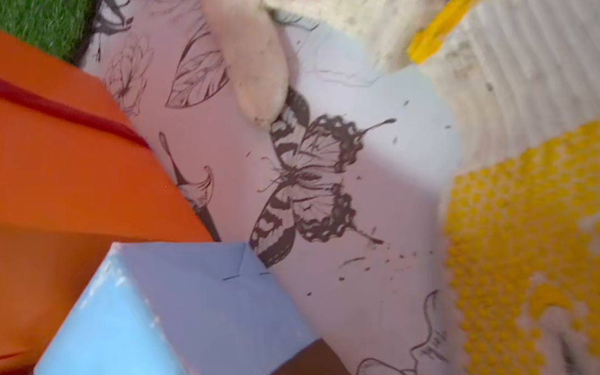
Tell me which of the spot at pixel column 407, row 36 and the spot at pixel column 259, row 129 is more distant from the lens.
the spot at pixel column 259, row 129

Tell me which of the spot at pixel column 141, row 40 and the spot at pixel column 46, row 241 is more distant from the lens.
the spot at pixel column 141, row 40

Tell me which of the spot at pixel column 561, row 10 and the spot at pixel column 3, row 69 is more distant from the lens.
the spot at pixel column 3, row 69

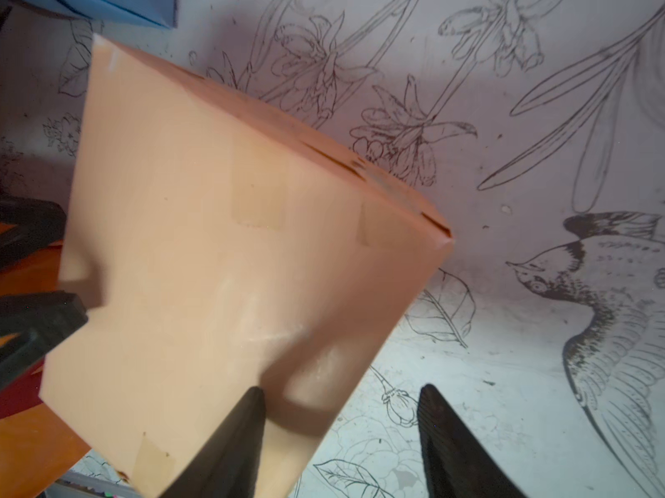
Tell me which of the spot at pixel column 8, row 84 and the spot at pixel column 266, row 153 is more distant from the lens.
the spot at pixel column 8, row 84

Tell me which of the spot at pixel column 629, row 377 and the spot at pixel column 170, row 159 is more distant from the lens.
the spot at pixel column 629, row 377

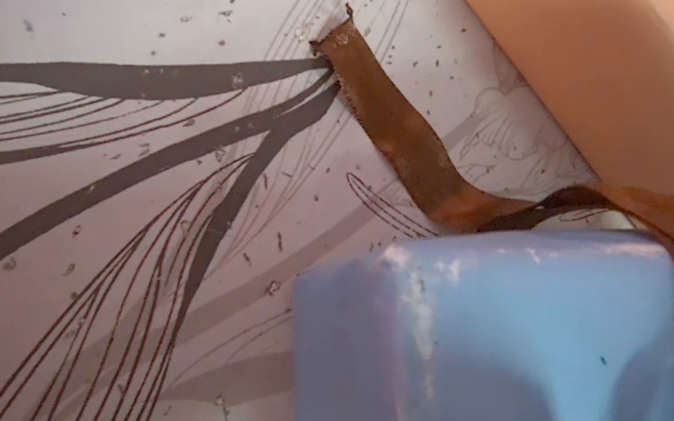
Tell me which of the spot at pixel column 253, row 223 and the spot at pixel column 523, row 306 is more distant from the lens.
the spot at pixel column 253, row 223

